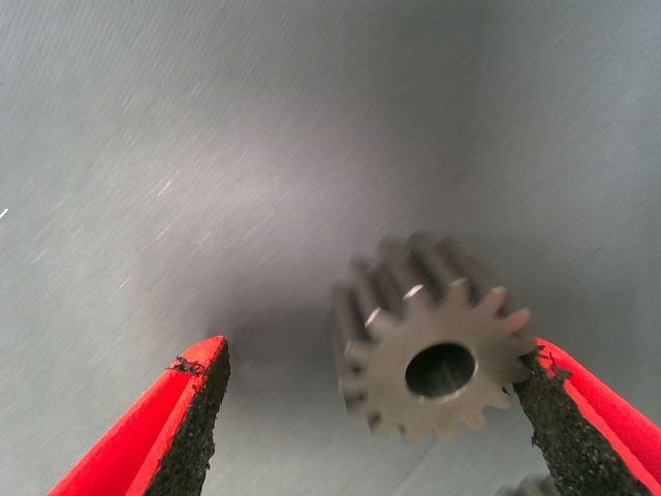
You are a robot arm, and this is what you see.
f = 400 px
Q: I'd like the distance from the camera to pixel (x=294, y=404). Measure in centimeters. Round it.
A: Roughly 11 centimeters from the viewpoint.
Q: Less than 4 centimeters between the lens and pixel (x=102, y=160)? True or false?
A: false
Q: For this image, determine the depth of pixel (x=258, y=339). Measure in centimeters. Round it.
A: 10 centimeters or so.
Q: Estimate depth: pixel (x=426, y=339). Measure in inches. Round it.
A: The depth is 3 inches.
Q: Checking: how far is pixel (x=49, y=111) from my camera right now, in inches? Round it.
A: I'd say 3 inches.
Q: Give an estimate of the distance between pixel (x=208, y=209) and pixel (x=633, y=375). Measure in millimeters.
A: 139 millimeters or so.
